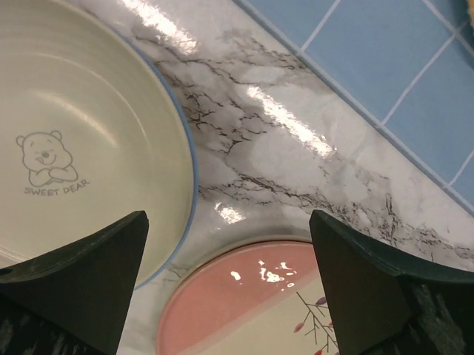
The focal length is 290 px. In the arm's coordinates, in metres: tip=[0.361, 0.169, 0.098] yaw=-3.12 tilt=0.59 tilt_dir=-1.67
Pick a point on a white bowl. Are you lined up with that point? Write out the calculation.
White bowl: at (96, 144)
Spot straight below the gripper: (222, 174)
Offset right in the image ≈ -0.088 m
Offset up in the image ≈ 0.029 m
Image right, in the arm's axes = (cos(yaw), sin(yaw)) = (cos(-3.12), sin(-3.12)) = (-1.000, -0.022)
Image up, in the arm's axes = (-sin(yaw), cos(yaw)) = (0.022, -1.000)
Move = offset right · image right + offset up · image up = -0.088 · (-1.000, -0.022) + 0.029 · (0.022, -1.000) = (0.089, -0.027) m
New position = tip + move = (0.361, 0.169) + (0.089, -0.027) = (0.450, 0.142) m
Length of the move = √(0.089² + (-0.027)²) = 0.093 m
Lined up (within 0.02 m)? 0.093 ≥ 0.02, so no
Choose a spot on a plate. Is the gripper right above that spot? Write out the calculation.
Plate: at (254, 301)
Spot straight below the gripper: (222, 174)
Offset right in the image ≈ 0.023 m
Offset up in the image ≈ -0.109 m
Image right, in the arm's axes = (cos(yaw), sin(yaw)) = (cos(-3.12), sin(-3.12)) = (-1.000, -0.022)
Image up, in the arm's axes = (-sin(yaw), cos(yaw)) = (0.022, -1.000)
Move = offset right · image right + offset up · image up = 0.023 · (-1.000, -0.022) + (-0.109) · (0.022, -1.000) = (-0.025, 0.108) m
New position = tip + move = (0.361, 0.169) + (-0.025, 0.108) = (0.336, 0.277) m
Length of the move = √((-0.025)² + 0.108²) = 0.111 m
Lined up (within 0.02 m)? 0.111 ≥ 0.02, so no
